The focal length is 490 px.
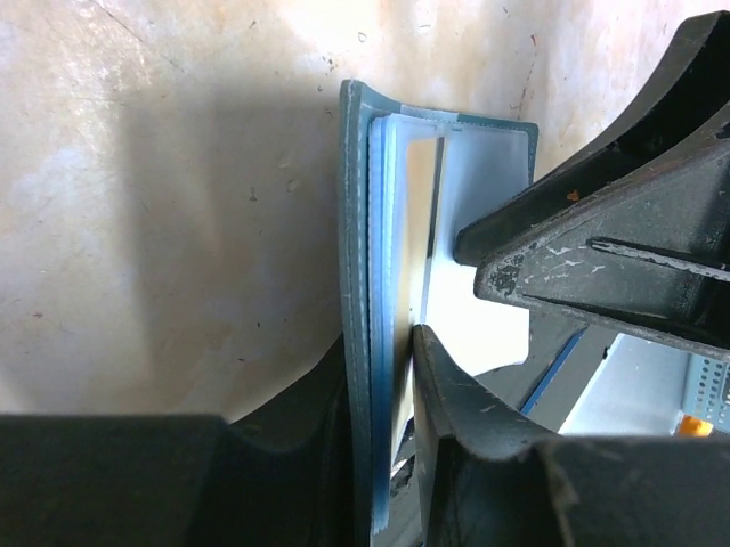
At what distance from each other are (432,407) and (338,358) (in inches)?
1.32

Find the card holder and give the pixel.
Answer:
(357, 229)

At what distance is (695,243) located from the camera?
14.2 centimetres

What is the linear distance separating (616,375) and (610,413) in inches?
1.62

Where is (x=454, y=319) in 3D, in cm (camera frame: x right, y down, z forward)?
(3.4, 1.7, 18.6)

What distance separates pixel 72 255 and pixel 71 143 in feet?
0.07

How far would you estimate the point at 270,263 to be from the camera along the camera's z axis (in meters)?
0.12

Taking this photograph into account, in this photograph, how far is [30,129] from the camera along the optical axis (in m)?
0.08

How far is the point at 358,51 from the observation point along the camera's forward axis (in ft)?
0.43

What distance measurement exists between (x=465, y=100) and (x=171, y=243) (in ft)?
0.37

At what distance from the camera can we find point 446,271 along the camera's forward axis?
17.5 cm

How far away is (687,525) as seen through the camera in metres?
0.03

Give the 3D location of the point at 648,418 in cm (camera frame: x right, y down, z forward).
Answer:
(33.8, 17.3, 56.8)

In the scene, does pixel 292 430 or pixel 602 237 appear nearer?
pixel 292 430

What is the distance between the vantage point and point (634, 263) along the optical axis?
145 millimetres

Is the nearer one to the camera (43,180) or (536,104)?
(43,180)

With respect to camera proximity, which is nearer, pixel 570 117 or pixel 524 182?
pixel 524 182

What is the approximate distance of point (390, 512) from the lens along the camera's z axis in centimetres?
19.2
